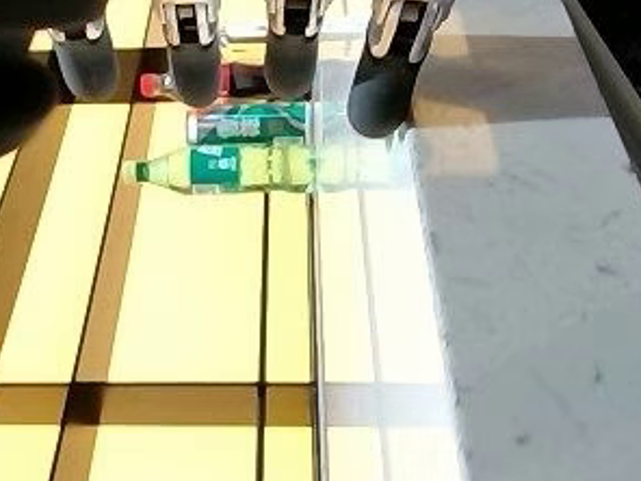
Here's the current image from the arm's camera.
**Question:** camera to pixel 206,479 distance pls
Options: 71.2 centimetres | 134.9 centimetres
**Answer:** 71.2 centimetres

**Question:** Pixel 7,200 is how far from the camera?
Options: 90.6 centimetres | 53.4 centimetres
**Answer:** 90.6 centimetres

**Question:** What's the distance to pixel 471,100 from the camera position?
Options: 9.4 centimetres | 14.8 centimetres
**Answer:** 14.8 centimetres

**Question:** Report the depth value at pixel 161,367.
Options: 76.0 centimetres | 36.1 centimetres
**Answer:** 76.0 centimetres

